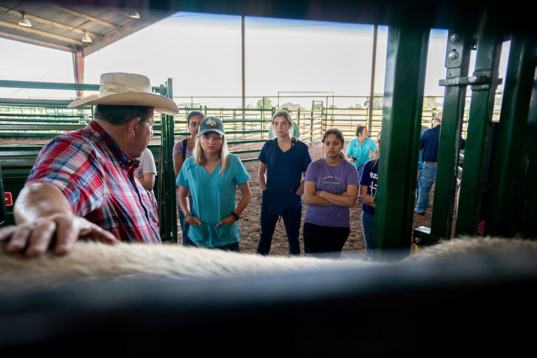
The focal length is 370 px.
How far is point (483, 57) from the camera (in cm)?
125.9
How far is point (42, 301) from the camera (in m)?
0.59
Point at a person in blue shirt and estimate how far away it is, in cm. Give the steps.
Location: (282, 182)
Edges: (267, 254), (285, 110)
Size in the image = sqrt((285 - 267)^2 + (254 - 110)^2) = 145 px
Physical size: about 124.6 cm
Distance from the camera = focal length * physical size / size in the image = 370 * 124.6 / 145 = 317.9 cm
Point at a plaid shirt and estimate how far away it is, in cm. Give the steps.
Location: (98, 183)
Edges: (51, 140), (160, 240)
Size in the image = sqrt((160 - 51)^2 + (240 - 140)^2) = 148 px
Physical size: about 55.8 cm
Distance from the camera = focal length * physical size / size in the image = 370 * 55.8 / 148 = 139.5 cm
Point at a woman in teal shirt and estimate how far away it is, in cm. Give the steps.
Location: (214, 188)
Edges: (209, 117), (217, 248)
Size in the image = sqrt((217 - 209)^2 + (248 - 117)^2) = 131 px
Physical size: about 94.4 cm
Distance from the camera = focal length * physical size / size in the image = 370 * 94.4 / 131 = 266.6 cm
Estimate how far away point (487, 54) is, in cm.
124.5
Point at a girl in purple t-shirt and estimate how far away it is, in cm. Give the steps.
Location: (329, 197)
Edges: (323, 251), (336, 129)
Size in the image = sqrt((336 - 323)^2 + (251 - 129)^2) = 123 px
Physical size: about 94.7 cm
Distance from the camera = focal length * physical size / size in the image = 370 * 94.7 / 123 = 284.9 cm
